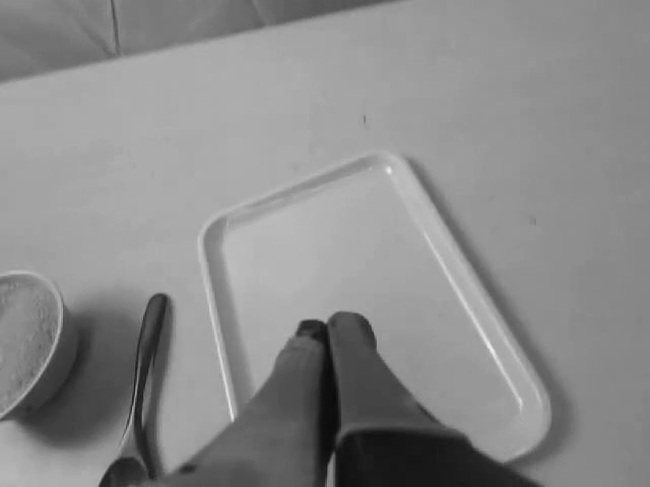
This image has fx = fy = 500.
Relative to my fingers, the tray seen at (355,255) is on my right.
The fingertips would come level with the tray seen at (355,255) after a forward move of 269 mm.
